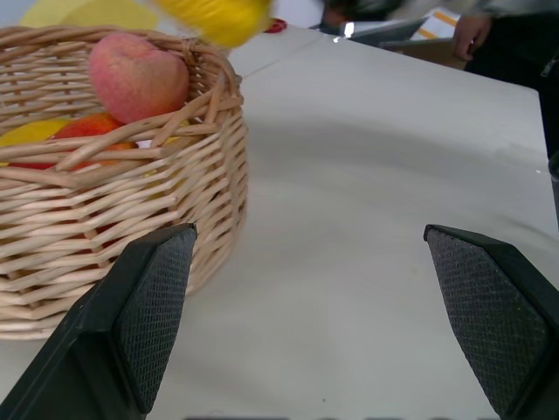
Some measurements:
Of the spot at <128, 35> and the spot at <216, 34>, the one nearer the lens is the spot at <216, 34>.
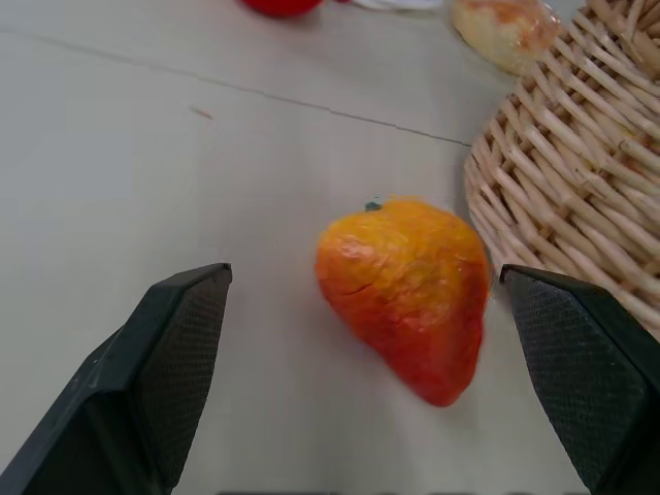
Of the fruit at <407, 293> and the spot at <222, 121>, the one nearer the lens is the fruit at <407, 293>.
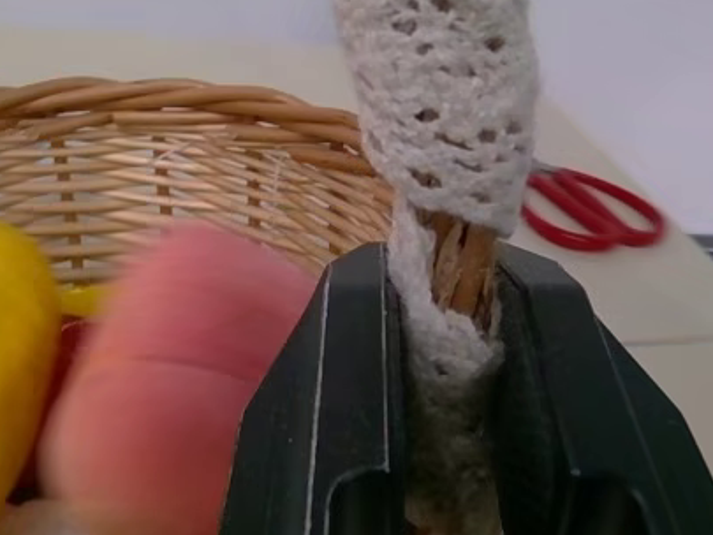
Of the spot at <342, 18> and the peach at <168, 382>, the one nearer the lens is the spot at <342, 18>.
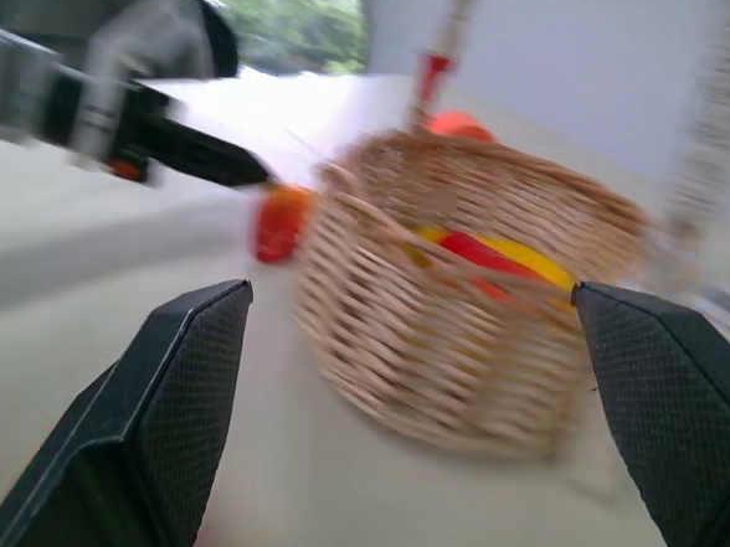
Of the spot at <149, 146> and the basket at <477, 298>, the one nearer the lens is the basket at <477, 298>.
